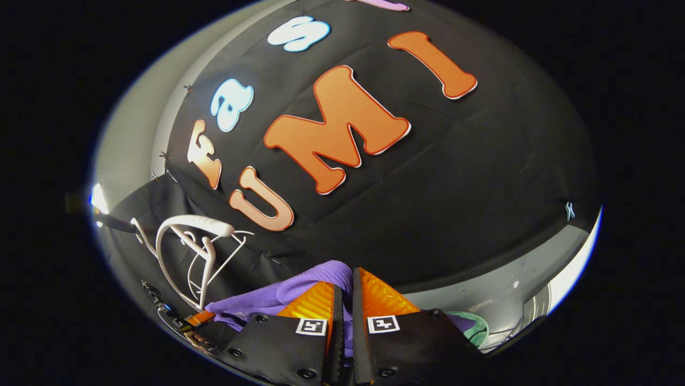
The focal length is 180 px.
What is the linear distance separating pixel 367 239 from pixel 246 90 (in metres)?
0.812

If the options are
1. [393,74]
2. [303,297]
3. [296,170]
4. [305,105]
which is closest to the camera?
[303,297]

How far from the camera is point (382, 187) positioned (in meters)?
0.538

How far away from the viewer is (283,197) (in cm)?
60.0

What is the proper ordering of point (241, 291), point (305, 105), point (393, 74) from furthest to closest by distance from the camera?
point (241, 291), point (305, 105), point (393, 74)

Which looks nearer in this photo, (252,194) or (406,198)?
(406,198)

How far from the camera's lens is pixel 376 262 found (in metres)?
0.766

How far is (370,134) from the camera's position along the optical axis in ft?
1.483

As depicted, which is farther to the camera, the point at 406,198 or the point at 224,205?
the point at 224,205

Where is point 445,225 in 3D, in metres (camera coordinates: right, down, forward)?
(0.404, 0.127, 0.585)

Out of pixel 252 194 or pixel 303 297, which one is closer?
pixel 303 297

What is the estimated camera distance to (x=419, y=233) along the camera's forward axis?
0.624 metres

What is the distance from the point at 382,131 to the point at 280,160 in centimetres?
33.7

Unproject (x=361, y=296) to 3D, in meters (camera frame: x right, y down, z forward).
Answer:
(0.011, 0.069, 0.088)

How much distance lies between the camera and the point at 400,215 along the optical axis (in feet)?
1.924

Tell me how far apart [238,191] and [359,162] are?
1.695 ft

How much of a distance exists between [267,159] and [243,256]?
0.723m

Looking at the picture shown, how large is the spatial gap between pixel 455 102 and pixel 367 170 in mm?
376

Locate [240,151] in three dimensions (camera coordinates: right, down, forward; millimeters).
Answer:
(-387, -193, 533)

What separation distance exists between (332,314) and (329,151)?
47.7 cm

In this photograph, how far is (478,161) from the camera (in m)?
0.423

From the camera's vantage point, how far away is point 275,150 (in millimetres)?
511

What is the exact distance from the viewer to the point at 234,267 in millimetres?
814
